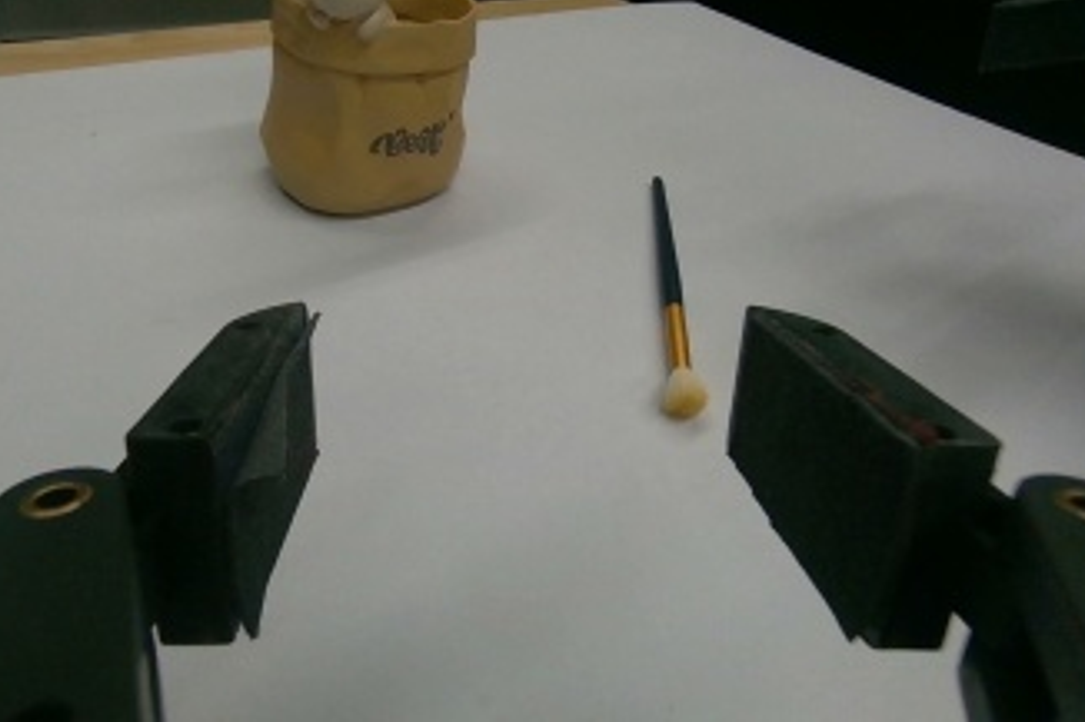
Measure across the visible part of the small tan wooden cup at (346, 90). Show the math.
Real span ≈ 7.3 cm
Endpoints: (272, 83), (460, 102)
Span in pixels = √((460 - 272)² + (102 - 83)²) = 189 px
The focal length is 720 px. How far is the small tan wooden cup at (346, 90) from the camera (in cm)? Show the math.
Distance = focal length × real span / span in pixels = 720 × 7.3 / 189 = 27.8 cm
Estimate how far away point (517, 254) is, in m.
0.29
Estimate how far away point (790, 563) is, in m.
0.19
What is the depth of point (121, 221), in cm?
27.2
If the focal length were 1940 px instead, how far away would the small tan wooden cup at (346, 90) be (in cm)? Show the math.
Distance = focal length × real span / span in pixels = 1940 × 7.3 / 189 = 74.9 cm
